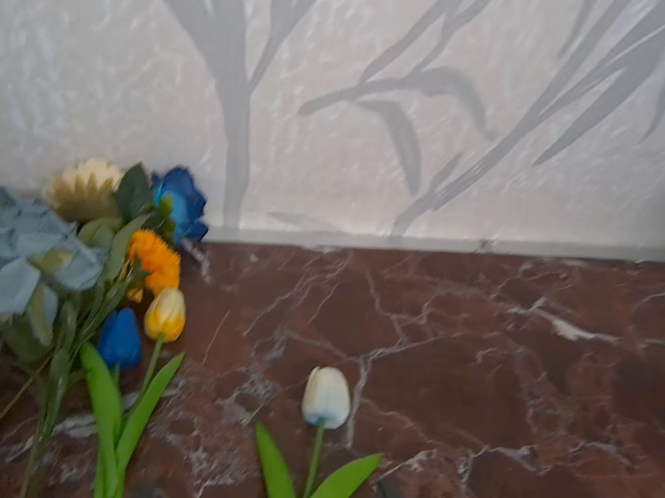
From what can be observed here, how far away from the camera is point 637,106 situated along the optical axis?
0.53m

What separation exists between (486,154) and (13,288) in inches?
18.57

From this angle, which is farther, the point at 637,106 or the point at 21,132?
the point at 637,106

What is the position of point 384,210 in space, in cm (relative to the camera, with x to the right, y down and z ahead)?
(5.6, -4.3, 54.9)

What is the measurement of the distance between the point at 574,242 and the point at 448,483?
1.332ft

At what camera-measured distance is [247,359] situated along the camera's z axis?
0.39 metres

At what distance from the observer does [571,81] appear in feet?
1.61

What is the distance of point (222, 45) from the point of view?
387 millimetres

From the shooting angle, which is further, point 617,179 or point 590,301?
point 617,179

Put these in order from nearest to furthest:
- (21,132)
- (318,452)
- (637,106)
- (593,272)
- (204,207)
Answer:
(318,452) < (21,132) < (204,207) < (637,106) < (593,272)

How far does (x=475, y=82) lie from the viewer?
0.47 meters

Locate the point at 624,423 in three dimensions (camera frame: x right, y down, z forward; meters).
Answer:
(0.252, 0.144, 0.439)

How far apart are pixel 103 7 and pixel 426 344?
0.40 m

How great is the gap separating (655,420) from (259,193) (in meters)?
0.42

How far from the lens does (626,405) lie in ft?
1.49

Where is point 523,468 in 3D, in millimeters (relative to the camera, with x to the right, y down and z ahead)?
(147, 163, 383)

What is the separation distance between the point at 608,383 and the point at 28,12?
0.60 metres

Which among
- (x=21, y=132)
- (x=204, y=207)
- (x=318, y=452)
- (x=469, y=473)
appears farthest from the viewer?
(x=204, y=207)

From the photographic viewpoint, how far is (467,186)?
552 mm

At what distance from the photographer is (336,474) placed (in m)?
0.32

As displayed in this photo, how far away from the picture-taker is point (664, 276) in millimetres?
610

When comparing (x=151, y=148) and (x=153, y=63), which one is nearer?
(x=153, y=63)

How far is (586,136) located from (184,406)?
495 millimetres
